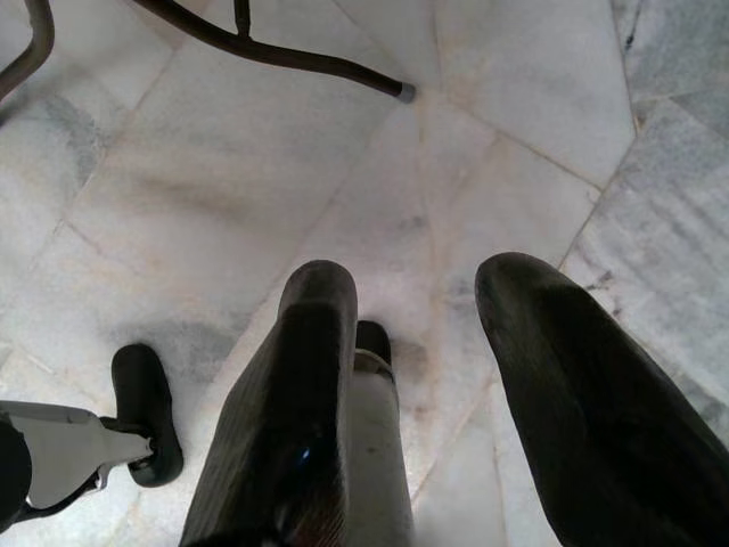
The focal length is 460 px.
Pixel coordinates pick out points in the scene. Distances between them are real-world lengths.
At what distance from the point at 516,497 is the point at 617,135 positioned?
0.51 metres

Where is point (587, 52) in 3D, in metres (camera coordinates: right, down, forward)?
(0.309, -0.300, 0.642)

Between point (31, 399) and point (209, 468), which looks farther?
point (31, 399)

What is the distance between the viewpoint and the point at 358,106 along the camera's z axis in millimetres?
645

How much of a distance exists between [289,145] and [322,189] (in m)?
0.08

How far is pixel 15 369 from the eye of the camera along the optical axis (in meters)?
0.64

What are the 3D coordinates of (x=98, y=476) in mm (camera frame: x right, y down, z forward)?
(-261, 204, 445)

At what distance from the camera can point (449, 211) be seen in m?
0.63

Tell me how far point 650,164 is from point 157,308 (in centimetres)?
70.8

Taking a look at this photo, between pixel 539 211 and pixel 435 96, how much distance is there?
0.704 feet

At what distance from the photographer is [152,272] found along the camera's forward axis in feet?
2.10

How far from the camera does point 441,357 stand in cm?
61.8

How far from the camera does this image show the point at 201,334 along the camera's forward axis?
631 millimetres

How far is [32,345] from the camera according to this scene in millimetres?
643

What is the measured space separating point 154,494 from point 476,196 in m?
0.60

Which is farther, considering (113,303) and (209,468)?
(113,303)

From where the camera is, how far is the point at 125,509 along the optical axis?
62.4 centimetres

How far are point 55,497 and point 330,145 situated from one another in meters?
0.49

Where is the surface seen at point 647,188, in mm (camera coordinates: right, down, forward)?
(384, -108, 627)

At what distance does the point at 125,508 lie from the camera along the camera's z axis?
62.4 cm
